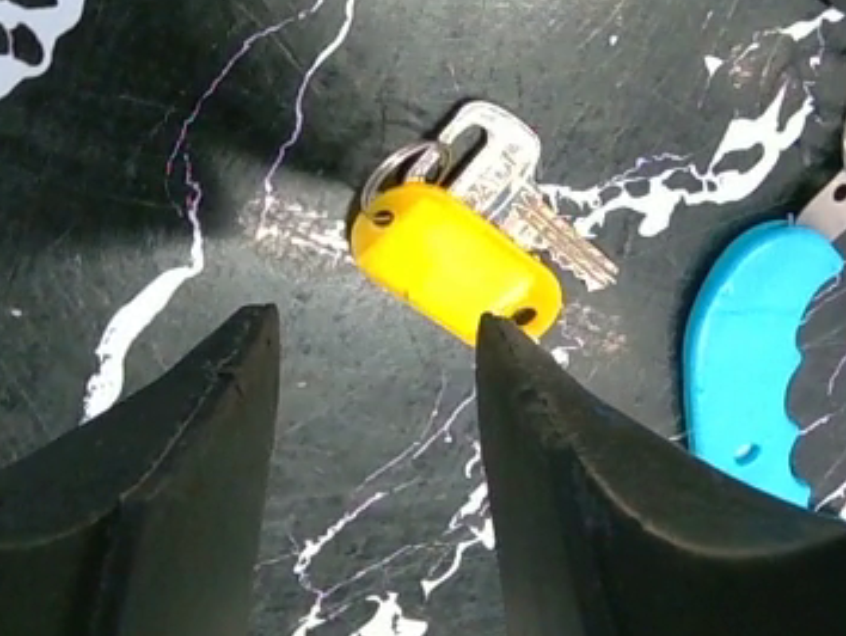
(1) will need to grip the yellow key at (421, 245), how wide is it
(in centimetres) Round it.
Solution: 2 centimetres.
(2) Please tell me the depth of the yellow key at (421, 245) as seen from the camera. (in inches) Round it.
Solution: 7 inches.
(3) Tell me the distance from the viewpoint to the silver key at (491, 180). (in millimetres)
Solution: 172 millimetres.
